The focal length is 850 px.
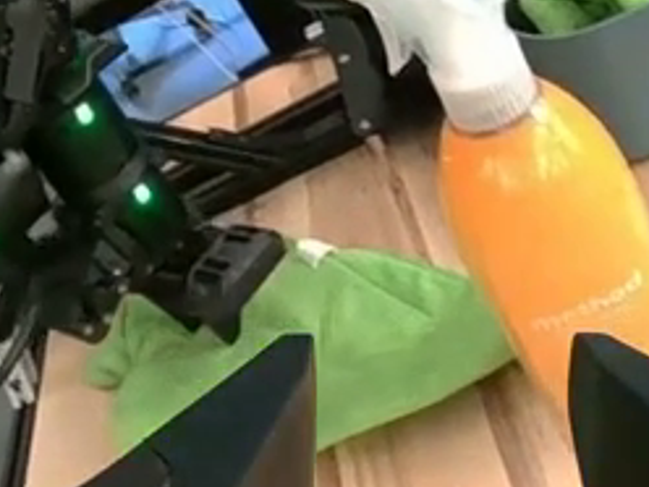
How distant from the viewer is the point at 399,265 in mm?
517

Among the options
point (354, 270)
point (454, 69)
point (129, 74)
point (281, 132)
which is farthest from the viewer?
point (129, 74)

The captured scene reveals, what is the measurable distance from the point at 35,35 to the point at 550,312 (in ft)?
0.92

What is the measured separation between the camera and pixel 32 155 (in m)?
0.47

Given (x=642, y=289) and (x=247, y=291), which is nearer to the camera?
(x=642, y=289)

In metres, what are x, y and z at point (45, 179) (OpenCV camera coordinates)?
(-0.155, -0.036, 0.482)

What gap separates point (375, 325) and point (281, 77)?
382 mm

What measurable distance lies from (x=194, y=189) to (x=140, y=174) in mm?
224

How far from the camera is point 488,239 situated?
0.32 meters

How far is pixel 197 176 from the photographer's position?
72.5 centimetres

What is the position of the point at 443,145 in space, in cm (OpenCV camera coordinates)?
(4.6, -3.8, 32.2)

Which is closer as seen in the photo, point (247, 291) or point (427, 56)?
point (427, 56)

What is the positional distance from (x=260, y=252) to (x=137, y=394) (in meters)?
0.15

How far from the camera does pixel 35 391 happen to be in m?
0.66

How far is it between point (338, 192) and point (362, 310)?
16.2cm

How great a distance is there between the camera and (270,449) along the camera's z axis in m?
0.08

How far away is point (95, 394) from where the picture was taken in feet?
2.06

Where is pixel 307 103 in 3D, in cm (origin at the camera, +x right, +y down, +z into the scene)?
(-1.3, -11.9, 72.0)

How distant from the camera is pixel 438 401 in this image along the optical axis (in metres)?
0.48

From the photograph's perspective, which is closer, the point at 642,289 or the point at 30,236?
the point at 642,289

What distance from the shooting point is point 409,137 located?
2.152 feet

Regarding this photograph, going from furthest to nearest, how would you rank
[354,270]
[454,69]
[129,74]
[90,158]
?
[129,74] → [354,270] → [90,158] → [454,69]

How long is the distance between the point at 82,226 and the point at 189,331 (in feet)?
0.40
